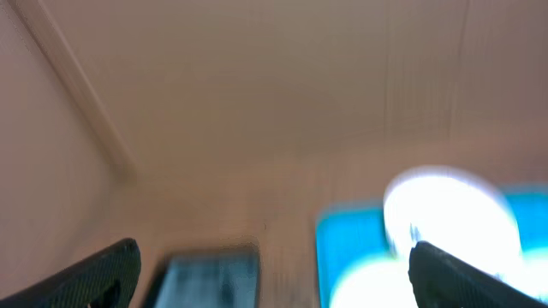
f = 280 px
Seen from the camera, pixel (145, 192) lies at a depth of 70 centimeters.
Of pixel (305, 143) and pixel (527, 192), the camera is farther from pixel (305, 143).
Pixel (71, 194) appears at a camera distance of 63 centimeters.
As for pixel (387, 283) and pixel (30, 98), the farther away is pixel (30, 98).
